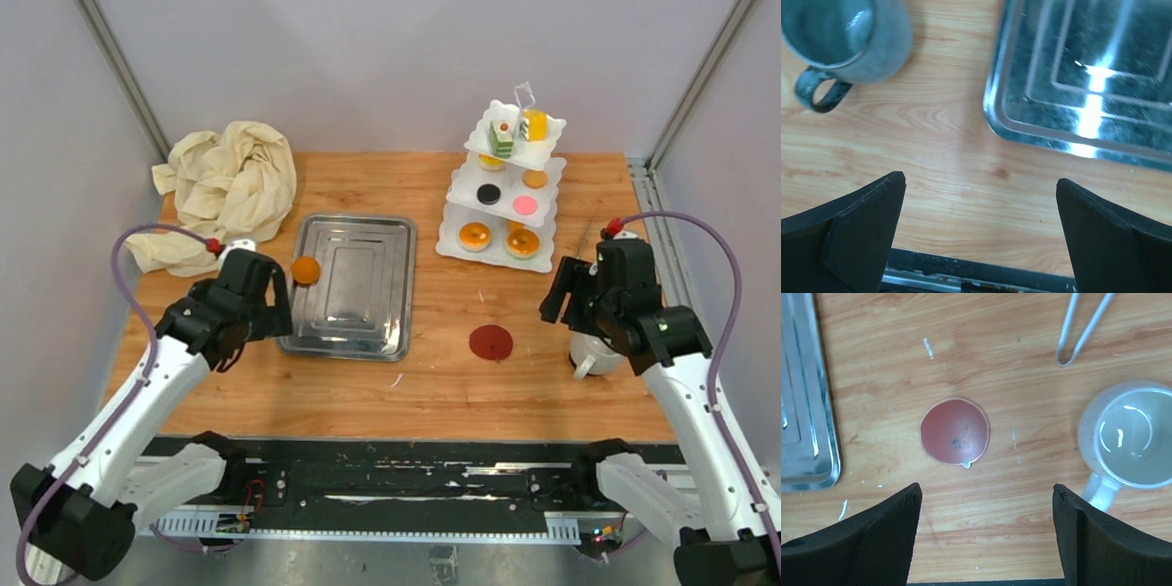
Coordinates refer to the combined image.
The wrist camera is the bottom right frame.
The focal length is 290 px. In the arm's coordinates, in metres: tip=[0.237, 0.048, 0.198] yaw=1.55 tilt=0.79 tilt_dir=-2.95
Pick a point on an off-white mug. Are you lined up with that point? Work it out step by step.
Off-white mug: at (1140, 437)
Spot straight below the gripper: (1030, 454)
Error right in the picture ≈ 0.116 m
Error up in the picture ≈ 0.020 m
Picture right, in the arm's axes = (cos(yaw), sin(yaw)) = (cos(1.55), sin(1.55)) = (0.021, 1.000)
Picture up, in the arm's axes = (-sin(yaw), cos(yaw)) = (-1.000, 0.021)
Move = error right * picture right + error up * picture up = 0.116 * (0.021, 1.000) + 0.020 * (-1.000, 0.021) = (-0.018, 0.116) m
New position = tip + move = (0.237, 0.048) + (-0.018, 0.116) = (0.219, 0.164) m
Distance to move = sqrt((-0.018)^2 + 0.116^2) = 0.117 m
Lined up (within 0.02 m)? 0.117 >= 0.02, so no
